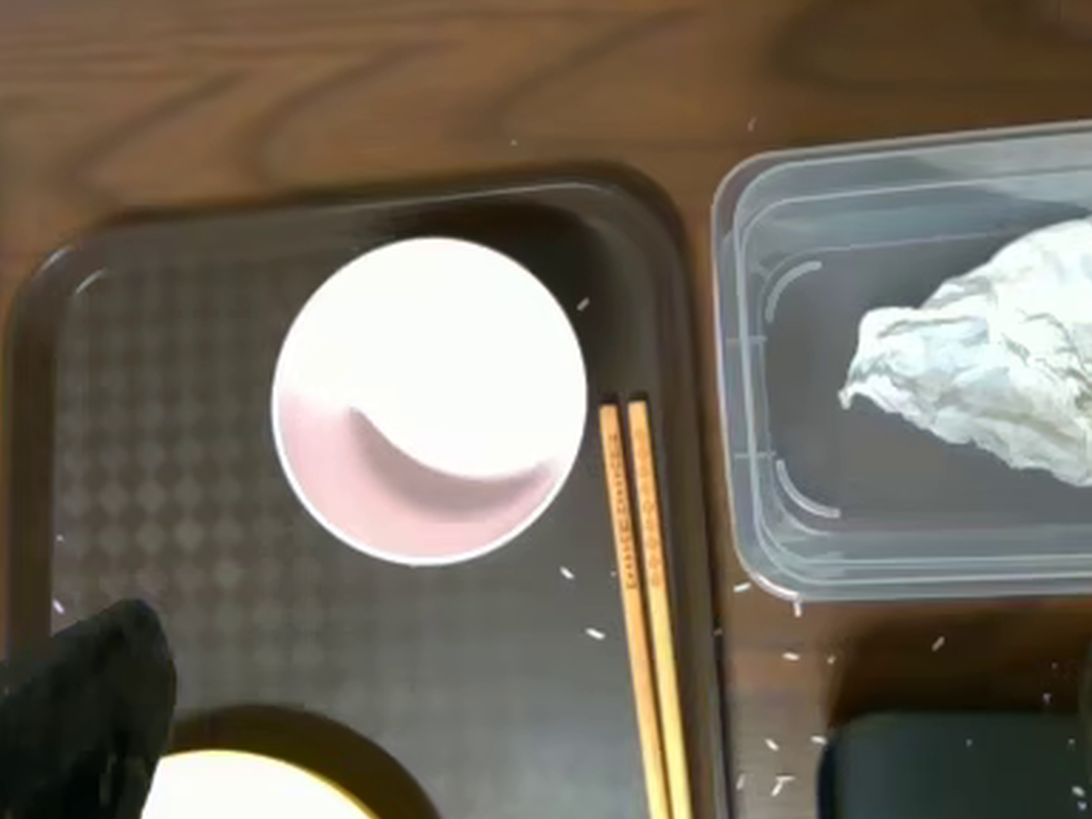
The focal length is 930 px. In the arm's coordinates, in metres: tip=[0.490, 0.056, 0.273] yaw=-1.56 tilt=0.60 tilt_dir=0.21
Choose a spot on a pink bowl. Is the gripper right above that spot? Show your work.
Pink bowl: pixel (427, 399)
Where the gripper would land: (711, 547)
Error right in the picture ~ -0.115 m
Error up in the picture ~ 0.058 m
Picture right, in the arm's axes = (cos(yaw), sin(yaw)) = (cos(-1.56), sin(-1.56)) = (0.011, -1.000)
Picture up, in the arm's axes = (-sin(yaw), cos(yaw)) = (1.000, 0.011)
Move = error right * picture right + error up * picture up = -0.115 * (0.011, -1.000) + 0.058 * (1.000, 0.011) = (0.057, 0.116) m
New position = tip + move = (0.490, 0.056) + (0.057, 0.116) = (0.547, 0.172) m
Length of the move = sqrt(0.057**2 + 0.116**2) = 0.129 m
Lined up (within 0.02 m)? 0.129 >= 0.02, so no
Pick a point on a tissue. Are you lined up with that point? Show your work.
Tissue: pixel (1036, 354)
Where the gripper would land: (711, 547)
Error right in the picture ~ 0.119 m
Error up in the picture ~ 0.071 m
Picture right, in the arm's axes = (cos(yaw), sin(yaw)) = (cos(-1.56), sin(-1.56)) = (0.011, -1.000)
Picture up, in the arm's axes = (-sin(yaw), cos(yaw)) = (1.000, 0.011)
Move = error right * picture right + error up * picture up = 0.119 * (0.011, -1.000) + 0.071 * (1.000, 0.011) = (0.072, -0.118) m
New position = tip + move = (0.490, 0.056) + (0.072, -0.118) = (0.562, -0.062) m
Length of the move = sqrt(0.072**2 + (-0.118)**2) = 0.138 m
Lined up (within 0.02 m)? 0.138 >= 0.02, so no
